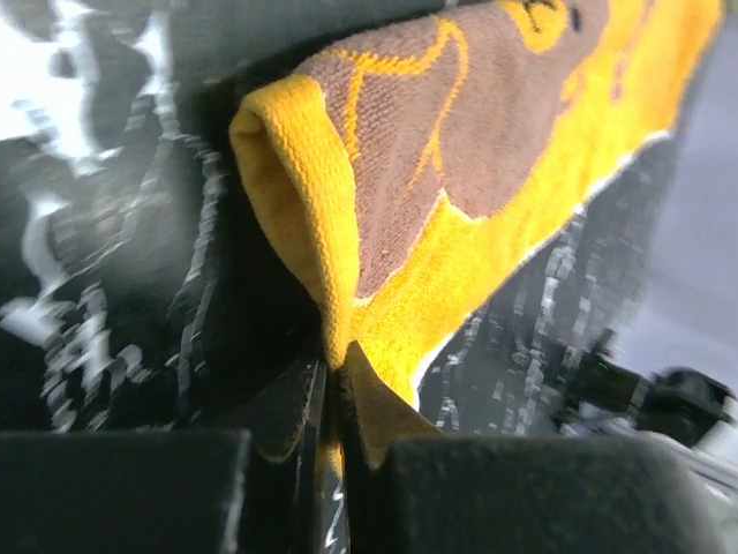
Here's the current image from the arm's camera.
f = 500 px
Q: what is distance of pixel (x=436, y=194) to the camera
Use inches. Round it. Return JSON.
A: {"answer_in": 6}
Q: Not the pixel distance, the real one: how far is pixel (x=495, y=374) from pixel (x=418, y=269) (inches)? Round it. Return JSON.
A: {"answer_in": 7}
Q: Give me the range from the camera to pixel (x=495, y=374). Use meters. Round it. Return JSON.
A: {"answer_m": 0.31}
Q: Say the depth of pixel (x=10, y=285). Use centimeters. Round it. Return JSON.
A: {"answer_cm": 8}
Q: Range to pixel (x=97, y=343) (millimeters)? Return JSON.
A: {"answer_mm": 91}
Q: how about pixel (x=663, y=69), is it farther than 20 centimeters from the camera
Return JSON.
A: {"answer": true}
